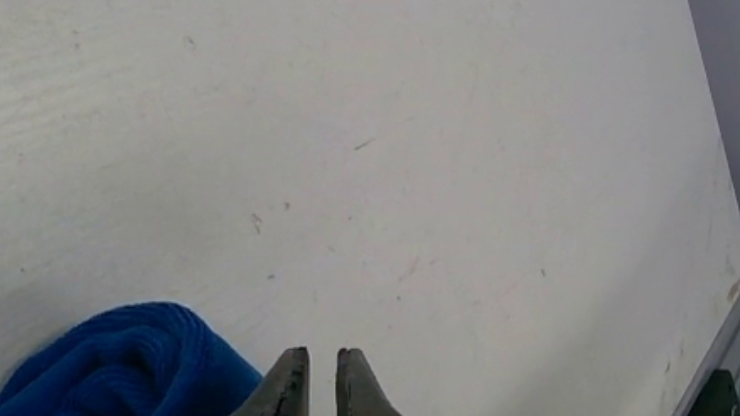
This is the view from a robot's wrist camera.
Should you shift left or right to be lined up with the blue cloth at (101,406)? That's left.
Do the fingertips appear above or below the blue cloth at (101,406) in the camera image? The fingertips appear above the blue cloth at (101,406) in the camera image.
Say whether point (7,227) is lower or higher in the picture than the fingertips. In the picture, point (7,227) appears higher than the fingertips.
